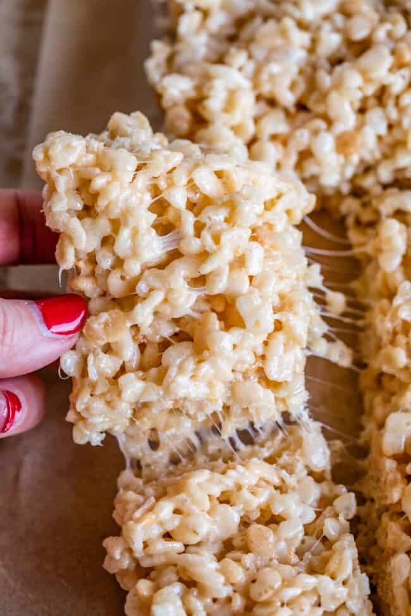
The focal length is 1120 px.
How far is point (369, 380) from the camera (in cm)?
30.9
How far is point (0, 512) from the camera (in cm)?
30.0
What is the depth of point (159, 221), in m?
0.275
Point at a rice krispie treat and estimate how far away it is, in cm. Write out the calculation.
Location: (180, 287)
Edge pixels: (117, 113), (231, 434)
Apparent size = √((231 − 117)² + (434 − 113)²) = 341 px
Real size ≈ 8.3 cm
Distance = focal length × real size ÷ apparent size = 1120 × 8.3 ÷ 341 = 27.3 cm
